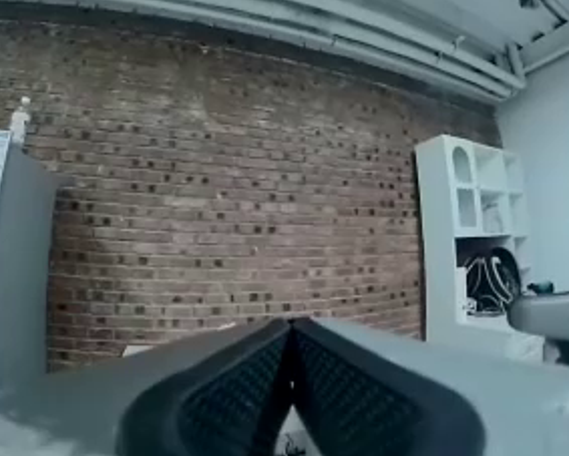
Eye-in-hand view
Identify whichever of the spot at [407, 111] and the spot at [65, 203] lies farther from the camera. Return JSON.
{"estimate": "spot at [407, 111]"}
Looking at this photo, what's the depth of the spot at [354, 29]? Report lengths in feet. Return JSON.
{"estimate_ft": 5.0}
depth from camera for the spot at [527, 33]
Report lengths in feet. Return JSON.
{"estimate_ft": 5.8}
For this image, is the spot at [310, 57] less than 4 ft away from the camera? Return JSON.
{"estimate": false}
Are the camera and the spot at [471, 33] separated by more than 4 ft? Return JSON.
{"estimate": true}
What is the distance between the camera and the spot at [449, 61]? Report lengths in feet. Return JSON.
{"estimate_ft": 5.8}
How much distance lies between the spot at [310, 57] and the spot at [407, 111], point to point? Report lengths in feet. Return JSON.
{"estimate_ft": 2.6}
